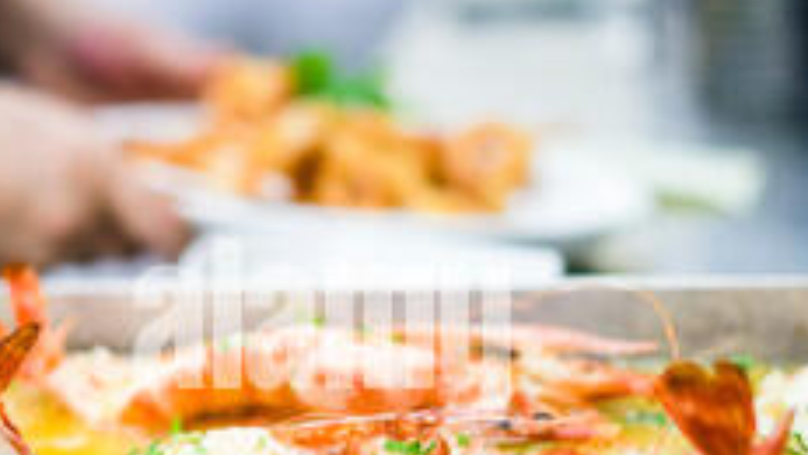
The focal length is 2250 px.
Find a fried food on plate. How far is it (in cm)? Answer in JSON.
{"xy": [341, 145], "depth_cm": 93.2}
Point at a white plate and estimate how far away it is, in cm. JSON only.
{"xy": [533, 208], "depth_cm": 90.3}
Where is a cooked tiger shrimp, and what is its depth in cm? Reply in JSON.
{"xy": [323, 369], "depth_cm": 69.1}
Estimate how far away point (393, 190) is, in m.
0.919
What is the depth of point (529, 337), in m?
0.705
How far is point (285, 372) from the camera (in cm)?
69.5
